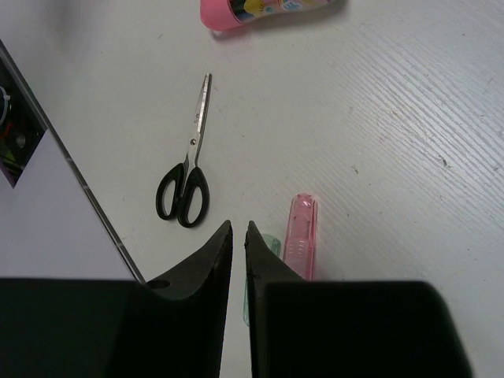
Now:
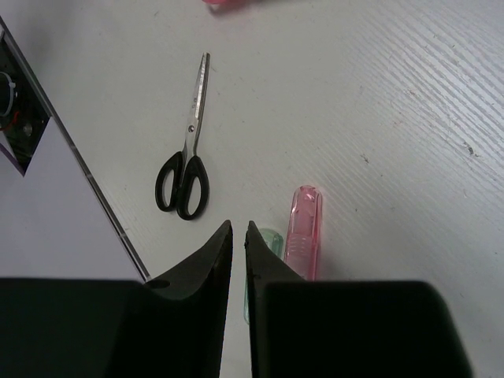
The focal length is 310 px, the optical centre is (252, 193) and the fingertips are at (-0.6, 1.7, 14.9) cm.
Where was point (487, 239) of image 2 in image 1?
[460, 238]
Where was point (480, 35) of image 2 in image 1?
[448, 68]
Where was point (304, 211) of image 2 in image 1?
[301, 216]
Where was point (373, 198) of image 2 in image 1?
[363, 204]
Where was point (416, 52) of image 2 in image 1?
[397, 79]
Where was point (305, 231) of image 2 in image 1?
[303, 235]
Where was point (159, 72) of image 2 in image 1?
[162, 90]
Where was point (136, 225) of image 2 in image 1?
[134, 234]
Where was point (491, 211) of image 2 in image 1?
[462, 213]
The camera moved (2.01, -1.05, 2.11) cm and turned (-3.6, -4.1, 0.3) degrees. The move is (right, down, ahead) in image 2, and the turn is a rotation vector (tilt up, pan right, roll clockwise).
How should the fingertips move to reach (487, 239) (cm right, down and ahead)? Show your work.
Same point in image 1: (460, 238)
Lens distortion: small
With the camera's turn undone = (460, 238) rotated by (3.6, 4.1, -0.3) degrees = (492, 219)
Parallax in y = 219 - 239 = -20 px
Pixels from centre = 219 - 193 = 26 px
Depth = (focal length × move down - pixels from centre × move ahead) / parallax = (310 × (-1.05) - 26 × 2.11) / (-20) = (-325.5 - 54.86) / (-20) = -380.36 / (-20) = 19.0 cm
Right of the camera ≈ 14.6 cm
Down from the camera ≈ 2.9 cm
From the fingertips = (right, down, depth) - fingertips = (14.6, 2.9, 19.0) - (-0.6, 1.7, 14.9) = (15.2, 1.2, 4.1) cm
Is that point where the fingertips would close? no
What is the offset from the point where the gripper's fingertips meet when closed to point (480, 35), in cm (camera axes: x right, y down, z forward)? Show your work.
Same point in image 1: (448, 68)
Lens distortion: small
With the camera's turn undone = (448, 68) rotated by (3.6, 4.1, -0.3) degrees = (486, 36)
Parallax in x = 486 - 480 = 6 px, too small to triangulate
Depth by eye ≈ 18.2 cm
Right of the camera ≈ 13.6 cm
Down from the camera ≈ -9.4 cm
From the fingertips = (right, down, depth) - fingertips = (13.6, -9.4, 18.2) - (-0.6, 1.7, 14.9) = (14.2, -11.1, 3.3) cm
Is that point where the fingertips would close? no
